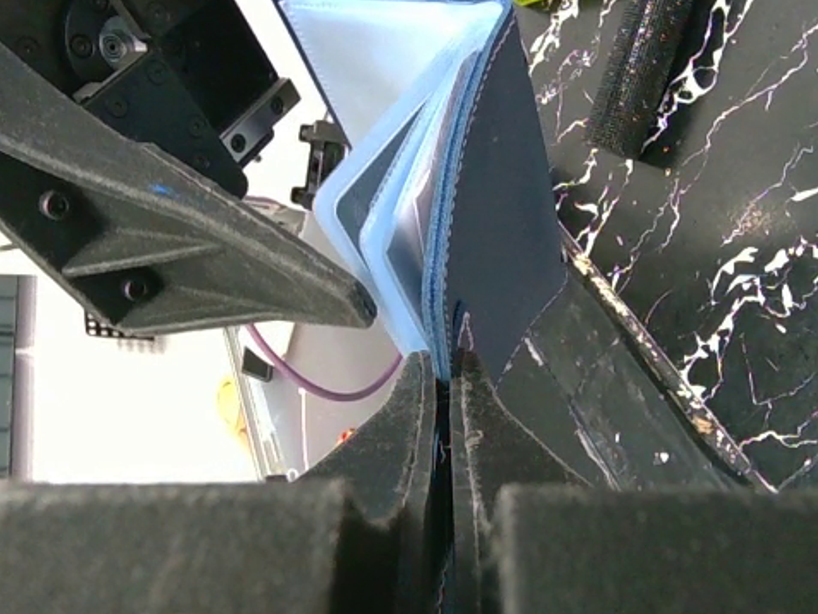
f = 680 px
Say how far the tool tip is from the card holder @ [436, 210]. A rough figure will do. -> 0.04 m.
